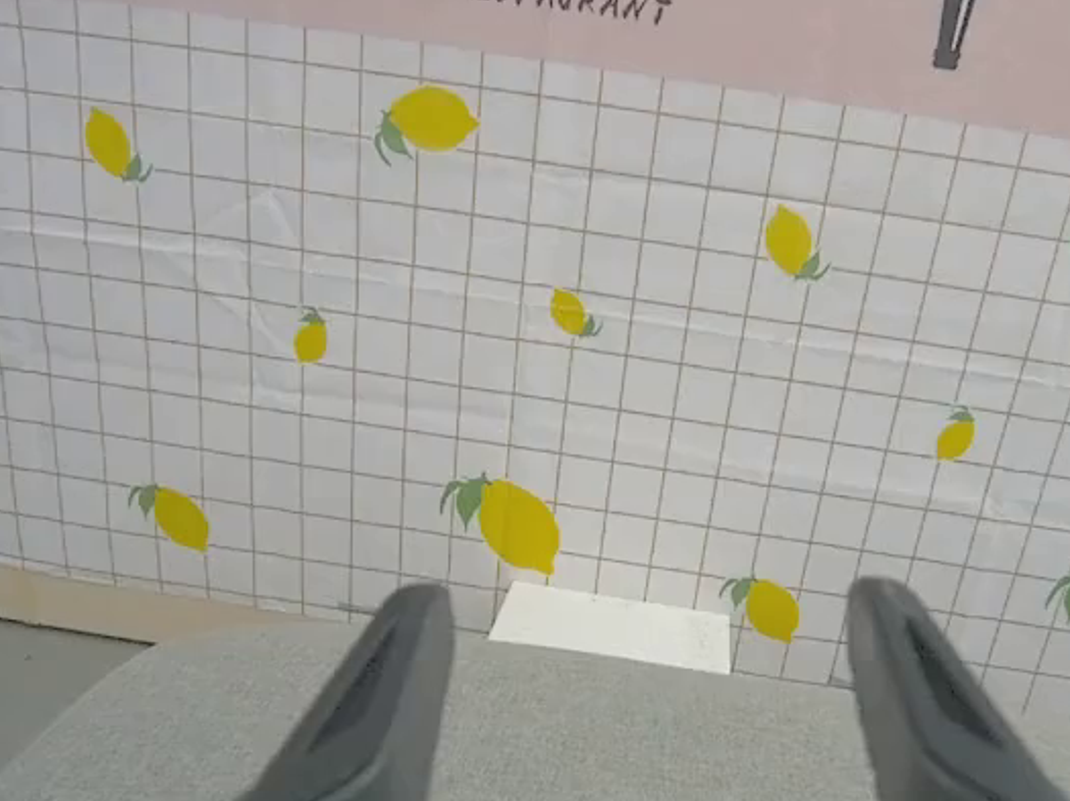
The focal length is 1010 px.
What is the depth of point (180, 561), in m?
1.046
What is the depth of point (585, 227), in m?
0.872
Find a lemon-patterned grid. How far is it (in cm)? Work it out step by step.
Pixel: (716, 402)
Edge pixels: (566, 583), (636, 76)
Size in pixels = sqrt((636 - 566)**2 + (583 - 76)**2) = 512 px
Real size ~ 46.6 cm
Distance from the camera = focal length * real size / size in pixels = 1010 * 46.6 / 512 = 91.9 cm
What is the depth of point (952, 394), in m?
0.902
